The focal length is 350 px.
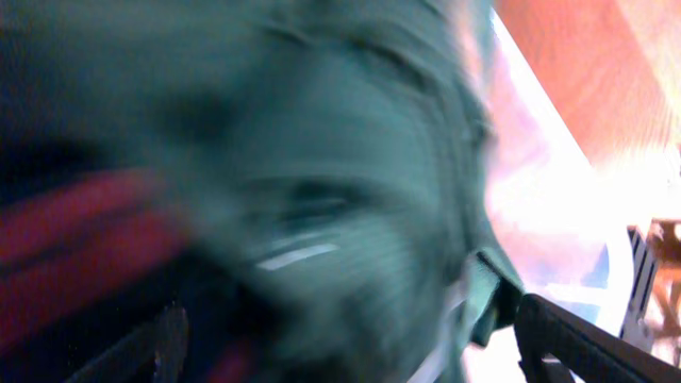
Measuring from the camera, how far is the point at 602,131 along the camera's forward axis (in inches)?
18.30

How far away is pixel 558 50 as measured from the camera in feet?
1.464

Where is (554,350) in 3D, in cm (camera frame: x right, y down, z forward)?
(4.8, 3.6, 7.7)

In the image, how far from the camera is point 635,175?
489 mm

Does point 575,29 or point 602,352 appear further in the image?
point 575,29

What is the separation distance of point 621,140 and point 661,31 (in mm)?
262

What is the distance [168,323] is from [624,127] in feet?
2.069

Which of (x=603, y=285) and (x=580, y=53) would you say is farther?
(x=580, y=53)

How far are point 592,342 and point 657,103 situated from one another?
2.403 ft

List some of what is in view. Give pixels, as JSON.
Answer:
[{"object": "green garment", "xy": [351, 160]}]

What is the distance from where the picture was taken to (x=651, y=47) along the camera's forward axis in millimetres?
594

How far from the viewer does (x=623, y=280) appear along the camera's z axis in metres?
0.357

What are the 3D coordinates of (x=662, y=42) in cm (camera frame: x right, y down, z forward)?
(54.9, -25.9, 58.9)

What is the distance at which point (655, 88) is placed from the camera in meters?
0.593

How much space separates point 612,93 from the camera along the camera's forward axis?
1.653 feet

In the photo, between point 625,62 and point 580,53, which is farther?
point 625,62

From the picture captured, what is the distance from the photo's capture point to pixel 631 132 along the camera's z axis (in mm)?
511

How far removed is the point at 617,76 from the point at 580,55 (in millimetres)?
106
